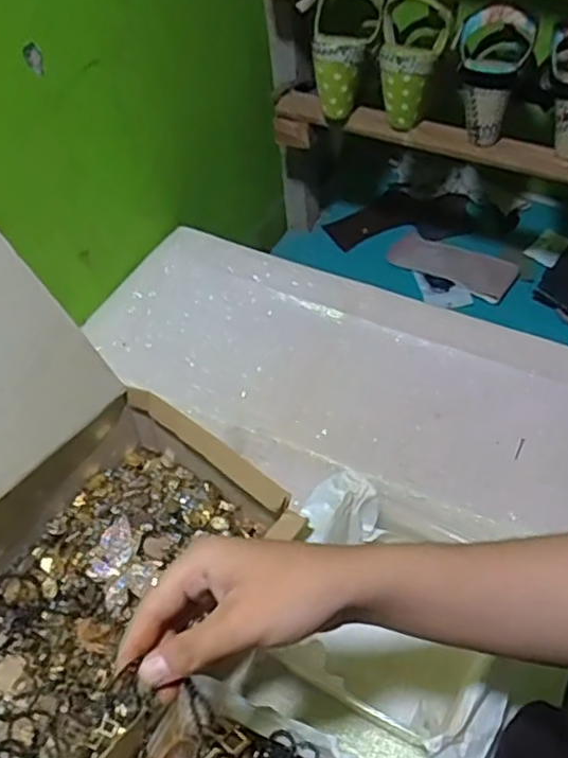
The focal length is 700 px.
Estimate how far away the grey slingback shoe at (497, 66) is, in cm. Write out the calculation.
Opposite edges: (505, 3), (479, 147)
True size parallel to the image plane ~ 16.1 cm
Apparent size = sqrt((505 - 479)**2 + (147 - 3)**2) = 146 px
Distance from the camera = focal length * true size / apparent size = 700 * 16.1 / 146 = 77.2 cm
